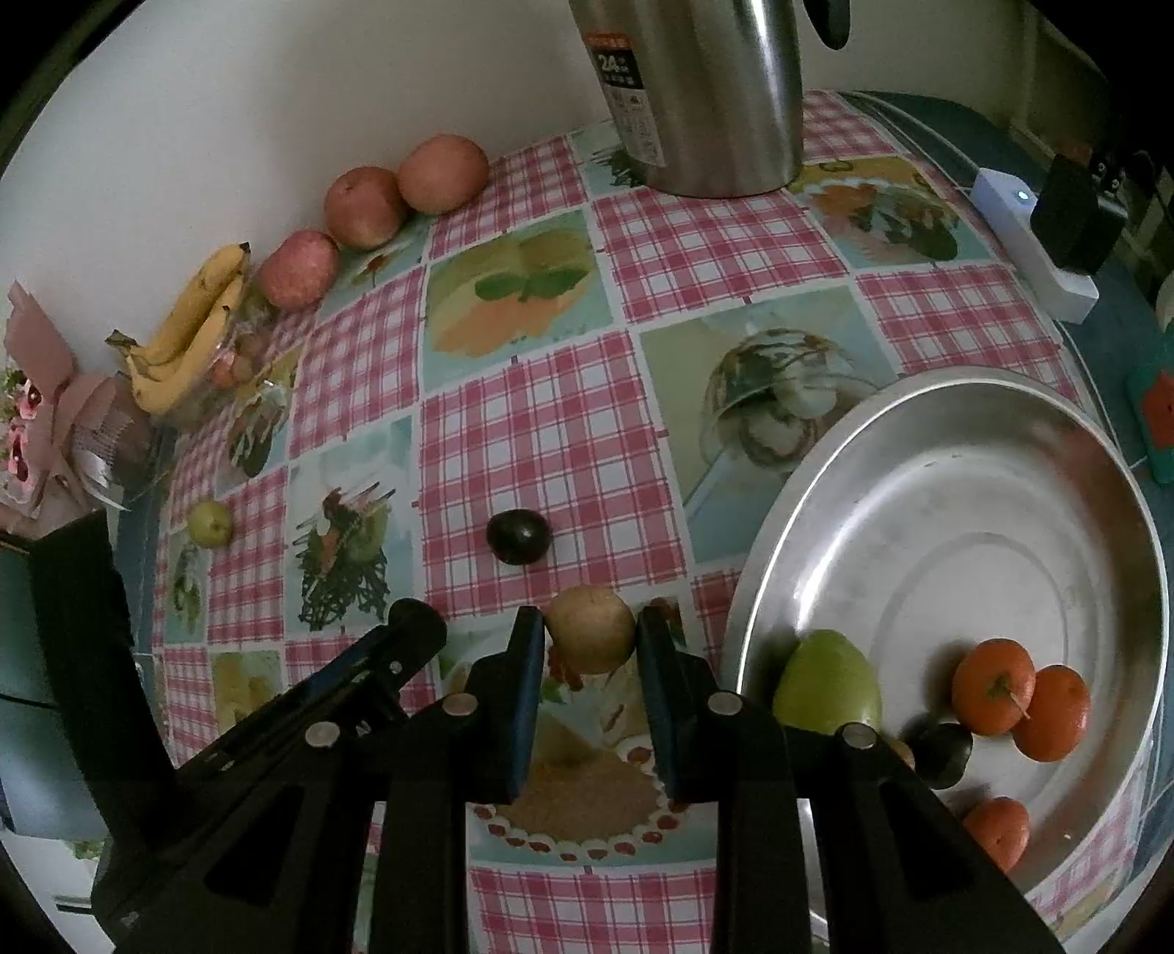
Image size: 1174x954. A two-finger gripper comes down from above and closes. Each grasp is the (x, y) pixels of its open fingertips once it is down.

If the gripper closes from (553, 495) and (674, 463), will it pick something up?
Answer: No

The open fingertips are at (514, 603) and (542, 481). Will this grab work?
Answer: Yes

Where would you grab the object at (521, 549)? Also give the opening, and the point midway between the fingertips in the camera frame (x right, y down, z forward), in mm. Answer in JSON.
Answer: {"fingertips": [[504, 589], [548, 492]], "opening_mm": 45, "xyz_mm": [-25, 15, 190]}

